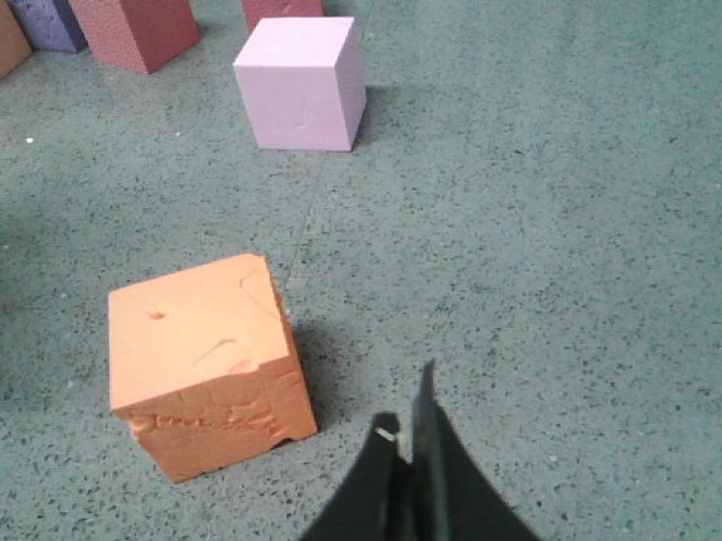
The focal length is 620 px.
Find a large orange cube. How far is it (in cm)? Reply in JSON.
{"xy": [208, 390], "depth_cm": 22.5}
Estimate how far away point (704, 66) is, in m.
0.437
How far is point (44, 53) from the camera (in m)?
0.530
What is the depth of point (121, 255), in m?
0.356
